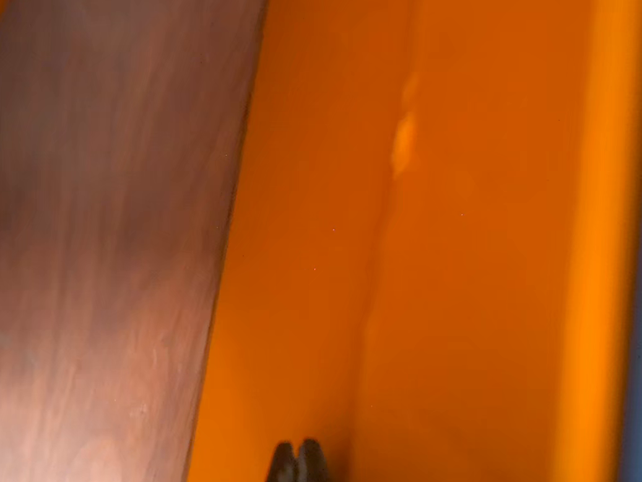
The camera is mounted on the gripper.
Of point (52,197) and point (231,277), the one with the larger depth is point (231,277).
Looking through the camera, point (130,358) is about 136 mm away.
From the lens, point (54,45) is about 116 mm away.
